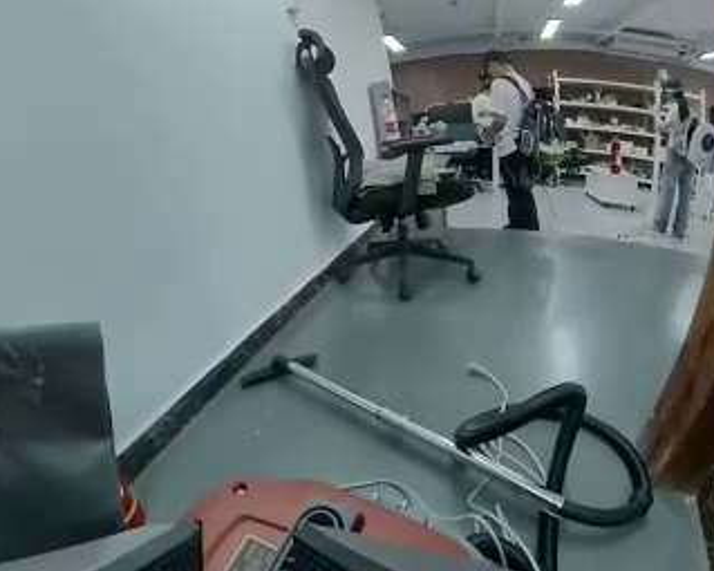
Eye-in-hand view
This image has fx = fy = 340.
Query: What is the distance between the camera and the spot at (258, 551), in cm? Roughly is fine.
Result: 17 cm
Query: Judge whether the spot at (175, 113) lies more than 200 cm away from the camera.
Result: No
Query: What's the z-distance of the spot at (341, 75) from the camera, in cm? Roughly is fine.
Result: 191 cm
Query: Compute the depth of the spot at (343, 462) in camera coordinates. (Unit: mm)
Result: 716 mm
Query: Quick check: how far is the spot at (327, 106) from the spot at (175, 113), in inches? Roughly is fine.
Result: 28 in
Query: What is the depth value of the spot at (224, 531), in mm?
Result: 178 mm
